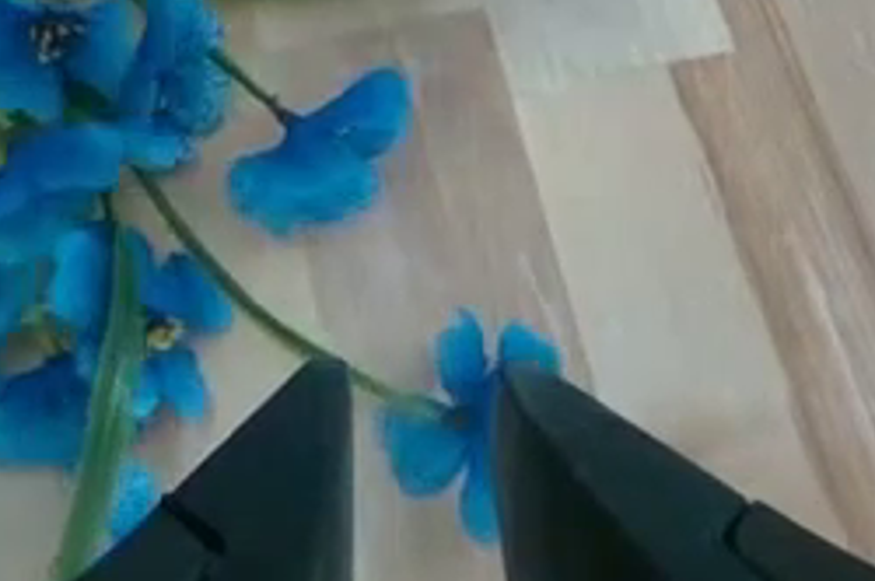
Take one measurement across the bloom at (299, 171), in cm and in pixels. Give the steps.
Actual span ≈ 3.5 cm
Edges: (233, 202), (408, 122)
Span in the image = √((408 − 233)² + (202 − 122)²) = 192 px
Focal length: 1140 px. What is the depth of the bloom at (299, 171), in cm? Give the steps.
Depth = focal length × actual span / span in the image = 1140 × 3.5 / 192 = 20.8 cm
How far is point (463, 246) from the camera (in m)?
0.20
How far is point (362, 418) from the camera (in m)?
0.19
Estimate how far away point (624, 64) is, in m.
0.21
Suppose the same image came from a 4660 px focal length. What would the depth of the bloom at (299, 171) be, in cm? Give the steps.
Depth = focal length × actual span / span in the image = 4660 × 3.5 / 192 = 84.9 cm
